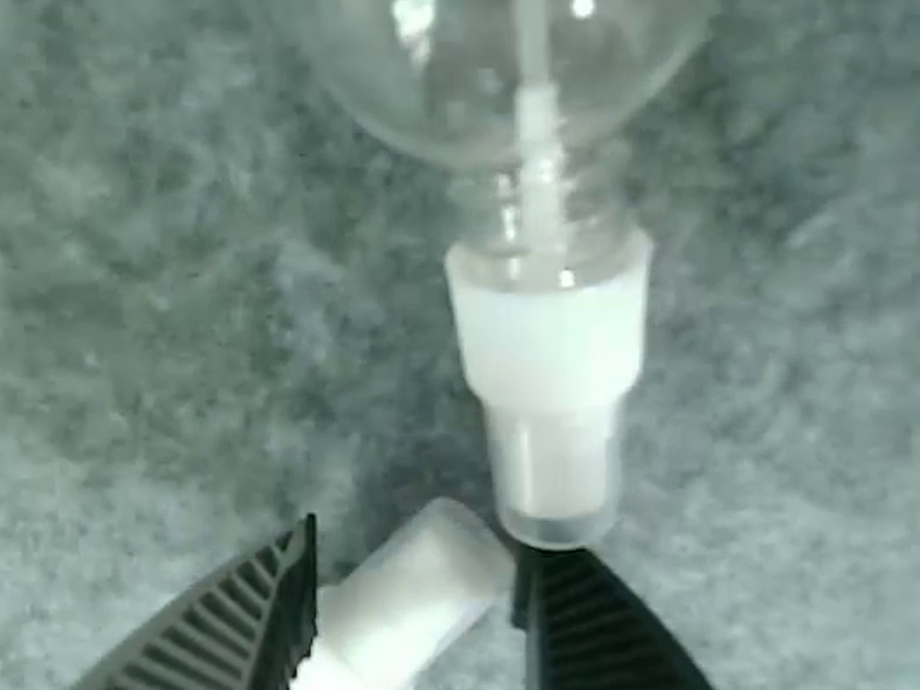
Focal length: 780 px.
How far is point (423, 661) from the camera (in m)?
0.135
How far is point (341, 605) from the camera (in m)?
0.135
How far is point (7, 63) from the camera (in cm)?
11.1
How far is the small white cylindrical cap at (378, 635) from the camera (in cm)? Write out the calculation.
True size ≈ 2.2 cm
Edge pixels: (327, 585), (418, 674)
Apparent size = sqrt((418 - 327)^2 + (674 - 585)^2) = 127 px
Distance from the camera = focal length * true size / apparent size = 780 * 2.2 / 127 = 13.5 cm
